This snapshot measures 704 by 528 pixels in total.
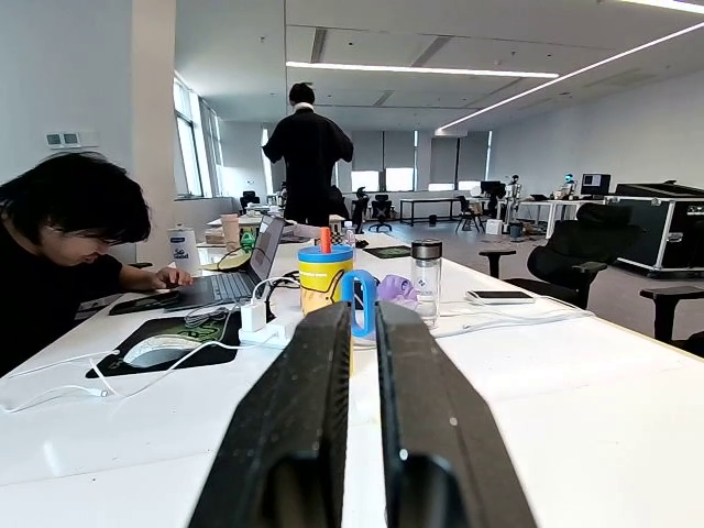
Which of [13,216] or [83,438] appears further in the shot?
[13,216]

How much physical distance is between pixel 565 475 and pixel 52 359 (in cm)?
85.2

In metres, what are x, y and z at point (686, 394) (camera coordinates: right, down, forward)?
(0.459, 0.149, 0.460)

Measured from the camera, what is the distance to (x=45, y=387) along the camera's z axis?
0.537m

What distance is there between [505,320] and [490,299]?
13.1 cm

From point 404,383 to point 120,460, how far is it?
463 millimetres

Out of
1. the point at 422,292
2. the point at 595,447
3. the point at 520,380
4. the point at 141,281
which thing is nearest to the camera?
the point at 595,447

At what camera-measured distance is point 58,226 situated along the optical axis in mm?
713

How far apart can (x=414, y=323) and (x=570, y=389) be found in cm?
52.3

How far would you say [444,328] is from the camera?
708 mm

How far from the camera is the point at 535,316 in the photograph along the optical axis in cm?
74.7

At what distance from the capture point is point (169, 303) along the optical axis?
0.910 m

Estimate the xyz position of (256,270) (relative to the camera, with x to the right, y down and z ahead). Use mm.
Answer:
(-340, -59, 1108)

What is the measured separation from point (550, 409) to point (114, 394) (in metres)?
0.635

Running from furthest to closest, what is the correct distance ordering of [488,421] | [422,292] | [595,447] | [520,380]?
[422,292] → [520,380] → [595,447] → [488,421]

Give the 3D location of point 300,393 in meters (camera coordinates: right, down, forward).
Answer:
(-0.011, 0.019, 0.060)

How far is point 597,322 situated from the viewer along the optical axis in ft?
2.313

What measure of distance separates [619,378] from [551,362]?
0.302 feet

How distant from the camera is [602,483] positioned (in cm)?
33.0

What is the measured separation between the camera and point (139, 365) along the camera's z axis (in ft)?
1.949

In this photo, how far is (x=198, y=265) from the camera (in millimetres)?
1263

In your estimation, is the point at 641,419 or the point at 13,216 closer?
the point at 641,419
